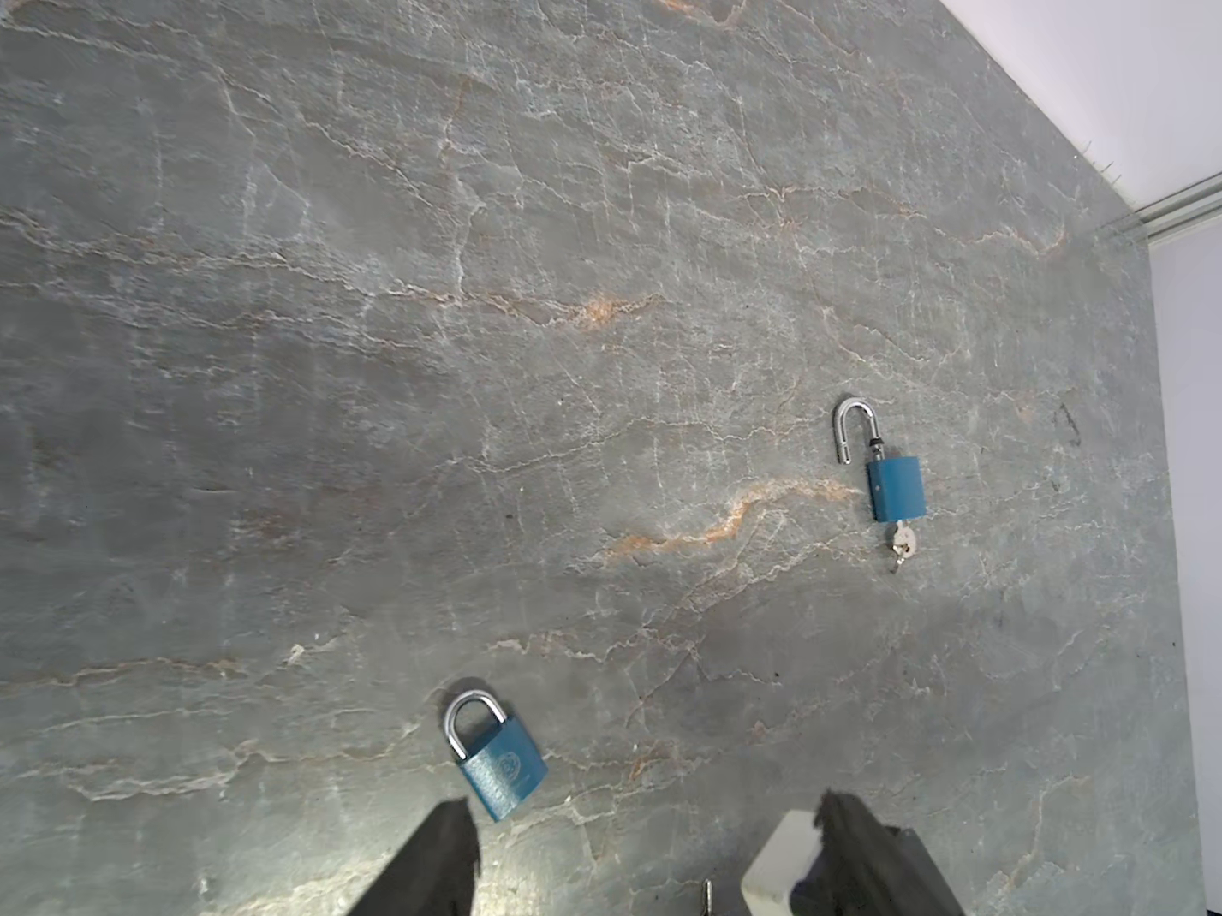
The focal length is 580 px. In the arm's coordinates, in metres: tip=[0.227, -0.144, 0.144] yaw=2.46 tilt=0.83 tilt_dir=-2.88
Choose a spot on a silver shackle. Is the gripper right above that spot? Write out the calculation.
Silver shackle: pixel (476, 693)
Going straight down, the gripper lands at: (427, 721)
Error right in the image ≈ 0.016 m
Error up in the image ≈ 0.008 m
Image right, in the arm's axes = (cos(yaw), sin(yaw)) = (cos(2.46), sin(2.46)) = (-0.777, 0.630)
Image up, in the arm's axes = (-sin(yaw), cos(yaw)) = (-0.630, -0.777)
Move = error right × image right + error up × image up = 0.016 × (-0.777, 0.630) + 0.008 × (-0.630, -0.777) = (-0.017, 0.004) m
New position = tip + move = (0.227, -0.144) + (-0.017, 0.004) = (0.210, -0.140) m
Length of the move = √((-0.017)² + 0.004²) = 0.017 m
Lined up (within 0.02 m)? 0.017 < 0.02, so yes
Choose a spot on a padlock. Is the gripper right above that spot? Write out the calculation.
Padlock: pixel (504, 768)
Going straight down, the gripper lands at: (427, 721)
Error right in the image ≈ 0.025 m
Error up in the image ≈ -0.015 m
Image right, in the arm's axes = (cos(yaw), sin(yaw)) = (cos(2.46), sin(2.46)) = (-0.777, 0.630)
Image up, in the arm's axes = (-sin(yaw), cos(yaw)) = (-0.630, -0.777)
Move = error right × image right + error up × image up = 0.025 × (-0.777, 0.630) + (-0.015) × (-0.630, -0.777) = (-0.010, 0.027) m
New position = tip + move = (0.227, -0.144) + (-0.010, 0.027) = (0.217, -0.117) m
Length of the move = √((-0.010)² + 0.027²) = 0.029 m
Lined up (within 0.02 m)? 0.029 ≥ 0.02, so no
